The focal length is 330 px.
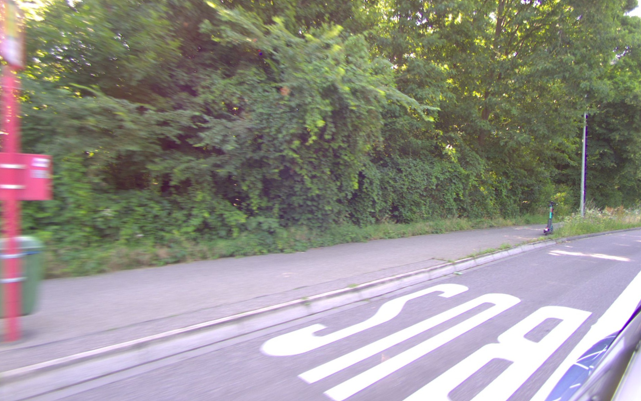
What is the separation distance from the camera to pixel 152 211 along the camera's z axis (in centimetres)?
727

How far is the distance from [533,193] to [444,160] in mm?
9906

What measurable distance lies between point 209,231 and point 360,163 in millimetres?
4594

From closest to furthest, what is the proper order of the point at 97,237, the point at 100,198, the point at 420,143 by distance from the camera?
the point at 97,237 → the point at 100,198 → the point at 420,143

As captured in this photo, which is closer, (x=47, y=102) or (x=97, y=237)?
(x=47, y=102)

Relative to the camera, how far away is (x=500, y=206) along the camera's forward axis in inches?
702

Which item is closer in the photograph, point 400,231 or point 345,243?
point 345,243

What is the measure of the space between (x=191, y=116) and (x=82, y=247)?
3561 mm

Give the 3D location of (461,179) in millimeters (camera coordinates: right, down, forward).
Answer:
(6400, -902, 15218)

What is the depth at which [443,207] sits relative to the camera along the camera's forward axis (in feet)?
49.8

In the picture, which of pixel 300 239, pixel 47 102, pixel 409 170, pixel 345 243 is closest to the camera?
pixel 47 102

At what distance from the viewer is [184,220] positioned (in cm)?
741

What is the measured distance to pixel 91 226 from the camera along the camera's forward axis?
21.1 ft

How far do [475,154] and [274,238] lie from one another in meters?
11.2

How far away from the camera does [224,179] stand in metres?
9.11

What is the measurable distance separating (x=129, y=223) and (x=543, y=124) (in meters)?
16.3

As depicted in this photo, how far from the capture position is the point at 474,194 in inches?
657

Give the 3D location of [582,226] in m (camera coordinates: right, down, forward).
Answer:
(10.79, 1.03, 13.96)

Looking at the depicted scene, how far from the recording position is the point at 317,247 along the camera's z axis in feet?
28.3

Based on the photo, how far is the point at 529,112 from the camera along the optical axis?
15.1 metres

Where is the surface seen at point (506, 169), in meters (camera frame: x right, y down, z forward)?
(9.70, -1.57, 17.54)

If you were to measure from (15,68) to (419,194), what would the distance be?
1289 centimetres
